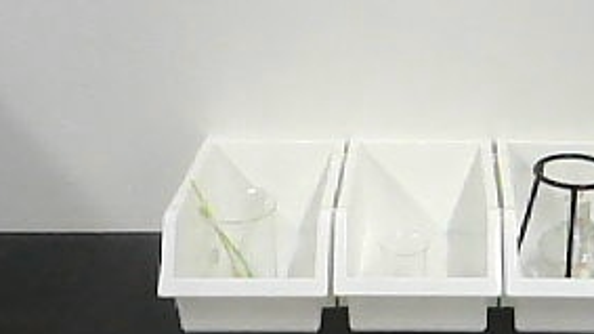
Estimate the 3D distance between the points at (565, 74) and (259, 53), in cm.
31.9
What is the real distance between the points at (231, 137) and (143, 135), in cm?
9.4
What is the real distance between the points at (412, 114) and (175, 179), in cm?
26.6
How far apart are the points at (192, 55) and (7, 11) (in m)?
0.194
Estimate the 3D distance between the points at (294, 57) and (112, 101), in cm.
20.2
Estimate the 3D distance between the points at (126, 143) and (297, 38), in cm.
22.0
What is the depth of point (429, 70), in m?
1.083
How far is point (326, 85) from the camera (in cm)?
108.5
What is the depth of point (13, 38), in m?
1.076
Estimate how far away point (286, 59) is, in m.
1.072
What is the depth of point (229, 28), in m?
1.060
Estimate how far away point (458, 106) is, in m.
1.095
